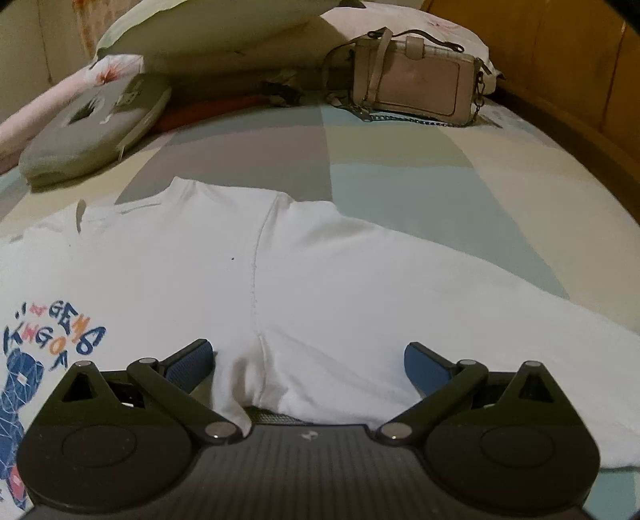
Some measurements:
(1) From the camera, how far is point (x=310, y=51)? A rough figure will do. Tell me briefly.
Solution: The z-distance from the camera to point (x=310, y=51) is 455mm.
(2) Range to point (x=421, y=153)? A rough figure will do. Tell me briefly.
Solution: Seen from the camera, point (x=421, y=153) lies at a depth of 312mm.
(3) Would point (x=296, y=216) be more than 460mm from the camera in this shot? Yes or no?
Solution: no
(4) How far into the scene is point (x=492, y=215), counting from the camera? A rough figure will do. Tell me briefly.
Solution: In camera coordinates, point (x=492, y=215) has a depth of 231mm.
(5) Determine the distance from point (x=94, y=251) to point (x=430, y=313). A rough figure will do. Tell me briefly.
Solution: Measured in 3D, the distance from point (x=94, y=251) to point (x=430, y=313) is 275mm.
